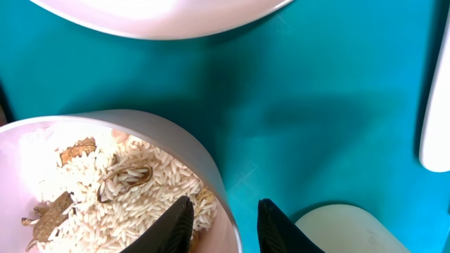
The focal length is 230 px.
What two moves in the plane at right angles to the fingers would put the TCP in line with the round pale pink bowl at (19, 235)? Roughly is fine.

10 cm to the left and 3 cm down should do it.

